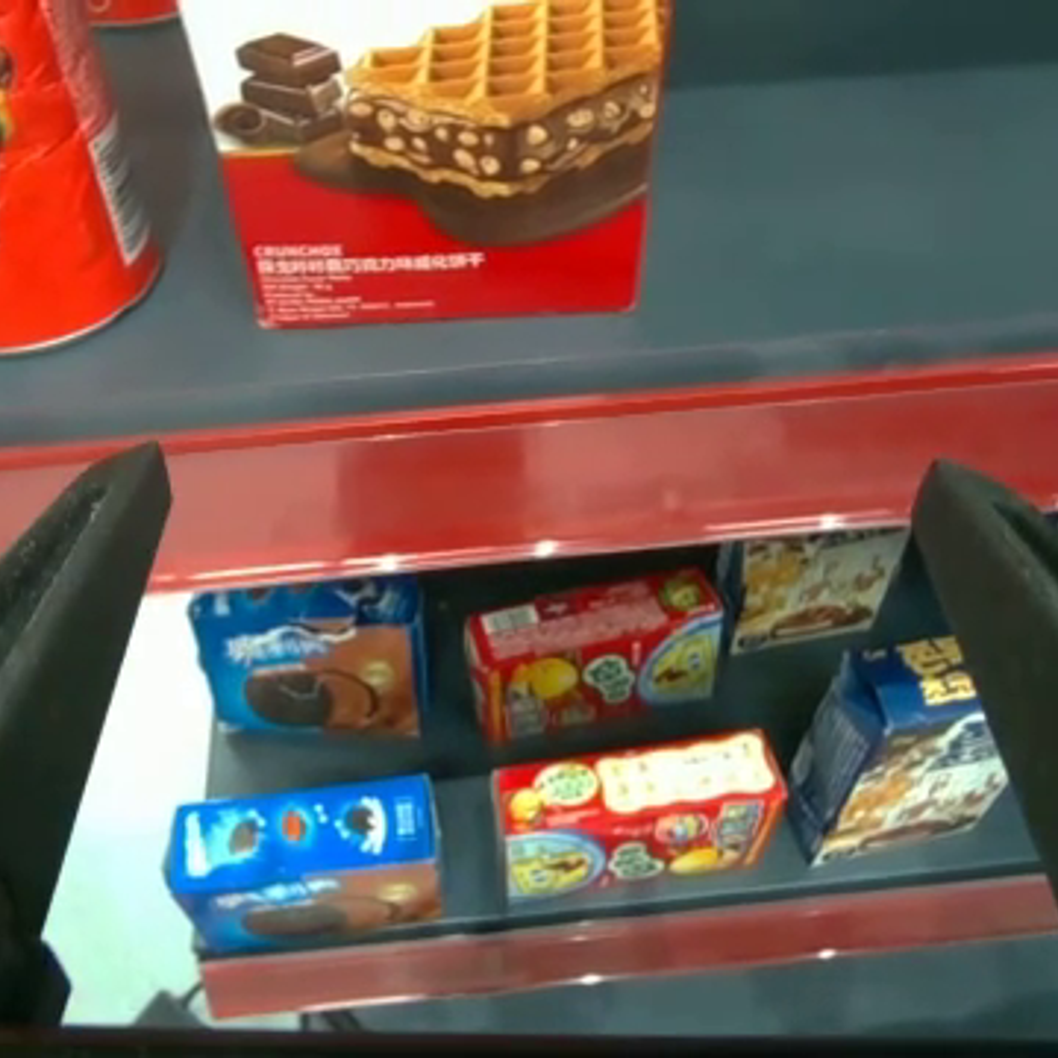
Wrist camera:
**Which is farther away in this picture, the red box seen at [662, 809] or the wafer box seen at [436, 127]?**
red box

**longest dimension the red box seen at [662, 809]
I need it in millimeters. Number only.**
146

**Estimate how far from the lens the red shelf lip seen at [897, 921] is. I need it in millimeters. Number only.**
534

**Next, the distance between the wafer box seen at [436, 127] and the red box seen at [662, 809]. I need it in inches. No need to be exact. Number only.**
15

